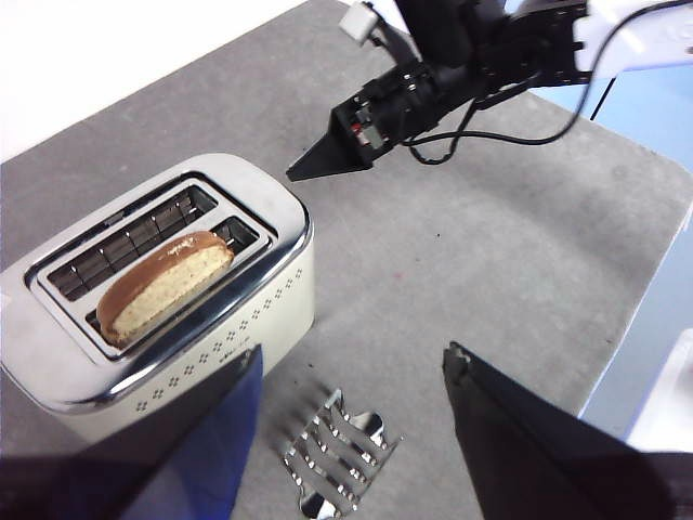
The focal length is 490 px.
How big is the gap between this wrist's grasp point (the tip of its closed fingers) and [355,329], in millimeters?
443

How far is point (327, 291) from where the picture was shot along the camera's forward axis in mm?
603

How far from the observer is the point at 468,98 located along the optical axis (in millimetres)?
420

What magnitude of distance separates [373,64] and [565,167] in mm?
387

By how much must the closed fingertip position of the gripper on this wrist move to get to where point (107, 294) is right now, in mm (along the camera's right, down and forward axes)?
(-162, -5, 191)

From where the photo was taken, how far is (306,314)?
0.52 m

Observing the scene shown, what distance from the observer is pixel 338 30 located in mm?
956

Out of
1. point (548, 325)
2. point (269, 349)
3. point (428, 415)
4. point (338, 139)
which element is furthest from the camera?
point (548, 325)

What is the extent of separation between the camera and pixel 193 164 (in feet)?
1.53

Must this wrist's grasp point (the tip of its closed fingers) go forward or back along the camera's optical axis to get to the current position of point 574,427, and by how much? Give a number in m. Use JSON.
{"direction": "back", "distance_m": 0.046}

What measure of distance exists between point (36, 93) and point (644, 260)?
85.5 centimetres

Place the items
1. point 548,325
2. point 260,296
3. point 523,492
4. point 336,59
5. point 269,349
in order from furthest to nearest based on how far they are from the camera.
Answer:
point 336,59 > point 548,325 > point 269,349 > point 260,296 > point 523,492

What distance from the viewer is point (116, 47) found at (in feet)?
2.43

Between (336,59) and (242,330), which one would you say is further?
(336,59)

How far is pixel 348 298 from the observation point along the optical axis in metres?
0.60

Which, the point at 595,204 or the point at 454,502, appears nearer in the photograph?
the point at 454,502

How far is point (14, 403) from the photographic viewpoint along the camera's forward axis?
0.50m

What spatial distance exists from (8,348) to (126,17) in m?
0.57

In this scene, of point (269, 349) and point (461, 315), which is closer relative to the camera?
point (269, 349)

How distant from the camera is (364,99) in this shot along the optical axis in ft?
1.38

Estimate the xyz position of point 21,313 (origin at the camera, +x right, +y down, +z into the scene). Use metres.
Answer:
(-0.245, 0.039, 0.363)

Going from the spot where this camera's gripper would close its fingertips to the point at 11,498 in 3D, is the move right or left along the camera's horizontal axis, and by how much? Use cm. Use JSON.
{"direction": "left", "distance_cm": 3.6}

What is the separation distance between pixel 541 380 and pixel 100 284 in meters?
0.46

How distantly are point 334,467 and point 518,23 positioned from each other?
418 millimetres

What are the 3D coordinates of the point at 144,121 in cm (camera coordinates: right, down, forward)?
(-32.2, -21.3, 75.8)

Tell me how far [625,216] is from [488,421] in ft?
2.31

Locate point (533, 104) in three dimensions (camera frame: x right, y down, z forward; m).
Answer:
(0.306, -0.268, 0.847)
